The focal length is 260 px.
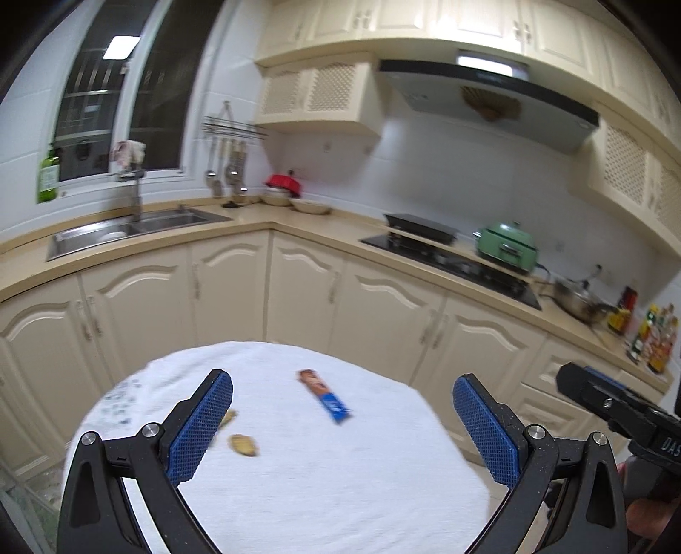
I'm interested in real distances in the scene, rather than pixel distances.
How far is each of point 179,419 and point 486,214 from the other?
1.513 metres

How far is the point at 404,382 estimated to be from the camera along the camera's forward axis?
3.720 ft

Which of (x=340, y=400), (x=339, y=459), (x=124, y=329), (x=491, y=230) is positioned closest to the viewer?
(x=339, y=459)

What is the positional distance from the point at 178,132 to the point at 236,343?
55.81 inches

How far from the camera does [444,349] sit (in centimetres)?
99.4

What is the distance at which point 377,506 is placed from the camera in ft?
0.725

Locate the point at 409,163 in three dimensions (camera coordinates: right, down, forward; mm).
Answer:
(384, -758, 1376)

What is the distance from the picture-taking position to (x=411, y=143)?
1.331 meters

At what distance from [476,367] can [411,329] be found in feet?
1.001

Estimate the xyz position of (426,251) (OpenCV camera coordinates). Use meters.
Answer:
(0.347, -0.184, 1.061)

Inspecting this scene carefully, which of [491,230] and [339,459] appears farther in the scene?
[491,230]

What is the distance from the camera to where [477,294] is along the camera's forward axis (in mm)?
870

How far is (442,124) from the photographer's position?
3.956ft

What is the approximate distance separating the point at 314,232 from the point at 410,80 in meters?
0.804

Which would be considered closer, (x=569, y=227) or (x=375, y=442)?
(x=375, y=442)

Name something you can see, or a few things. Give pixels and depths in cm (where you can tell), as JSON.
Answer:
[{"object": "yellowish scrap", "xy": [243, 444], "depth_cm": 26.5}, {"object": "green appliance", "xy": [507, 246], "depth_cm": 84.9}, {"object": "steel sink", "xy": [131, 228], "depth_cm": 72.3}, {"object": "black hob", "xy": [451, 259], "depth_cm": 102.4}, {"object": "small round table", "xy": [297, 480], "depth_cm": 23.8}, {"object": "small yellow packet", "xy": [229, 416]}]

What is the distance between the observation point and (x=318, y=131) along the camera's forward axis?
1528 mm

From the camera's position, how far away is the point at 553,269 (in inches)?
44.29
